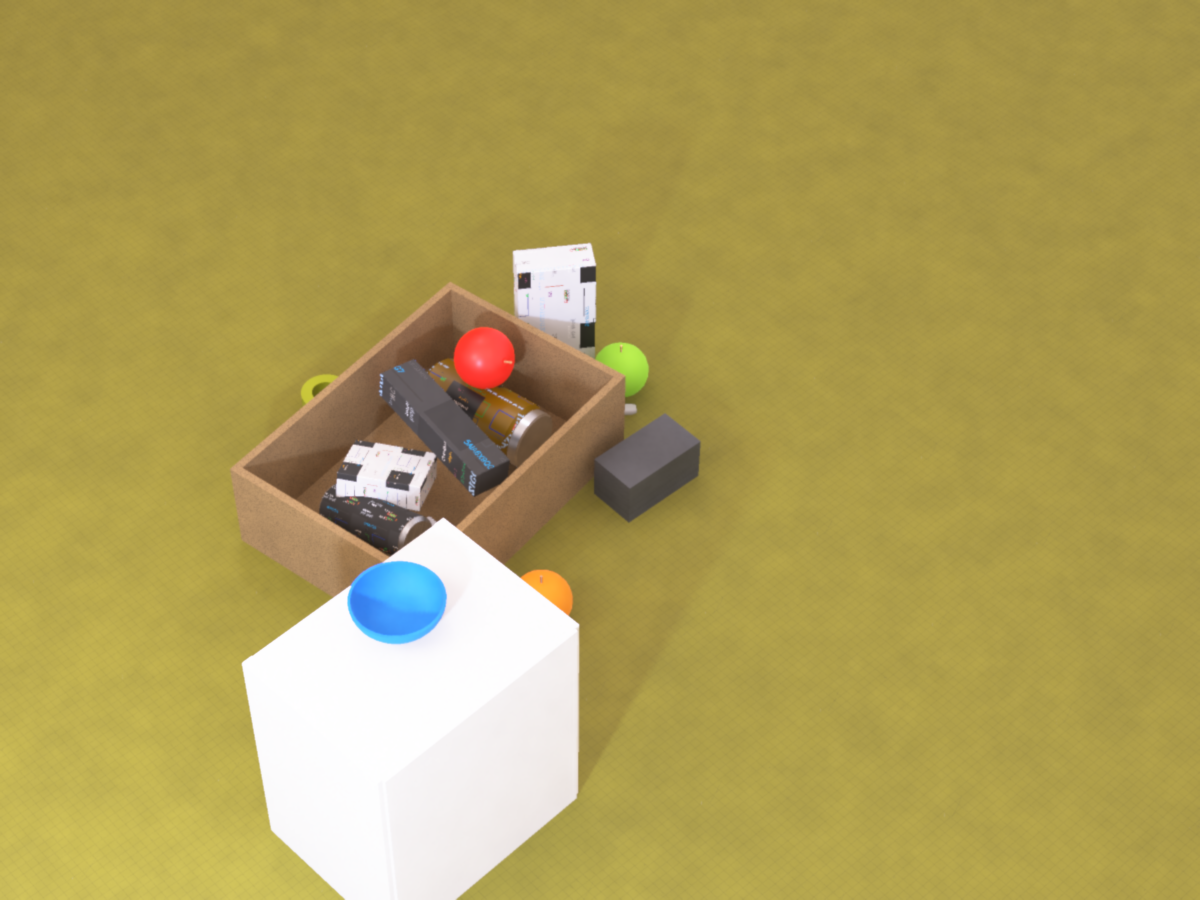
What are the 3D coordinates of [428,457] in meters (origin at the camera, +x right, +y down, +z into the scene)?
(-0.192, 0.008, 2.487)

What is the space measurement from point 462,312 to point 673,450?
12.45 inches

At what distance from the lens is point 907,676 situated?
2404mm

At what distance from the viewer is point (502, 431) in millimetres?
2553

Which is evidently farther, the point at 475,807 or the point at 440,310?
the point at 440,310

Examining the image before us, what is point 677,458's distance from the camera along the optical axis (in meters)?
2.54

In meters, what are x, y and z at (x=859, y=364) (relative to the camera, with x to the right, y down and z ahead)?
(0.319, -0.105, 2.729)

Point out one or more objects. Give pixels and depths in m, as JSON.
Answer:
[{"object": "box", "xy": [444, 427], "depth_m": 2.474}, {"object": "can", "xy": [373, 520], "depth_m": 2.425}]

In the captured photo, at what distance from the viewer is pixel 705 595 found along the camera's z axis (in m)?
2.48

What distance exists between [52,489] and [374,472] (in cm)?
40.5

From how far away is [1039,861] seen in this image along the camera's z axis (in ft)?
7.37

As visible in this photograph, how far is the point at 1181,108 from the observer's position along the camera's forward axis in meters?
3.08

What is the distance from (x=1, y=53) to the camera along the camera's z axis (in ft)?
10.28

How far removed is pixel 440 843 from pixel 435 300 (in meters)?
0.75

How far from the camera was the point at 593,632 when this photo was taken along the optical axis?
2.44 metres

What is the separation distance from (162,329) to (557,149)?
602mm

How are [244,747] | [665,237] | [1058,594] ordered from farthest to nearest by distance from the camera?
[665,237] > [1058,594] > [244,747]

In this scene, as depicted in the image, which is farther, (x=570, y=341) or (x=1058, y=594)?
(x=570, y=341)
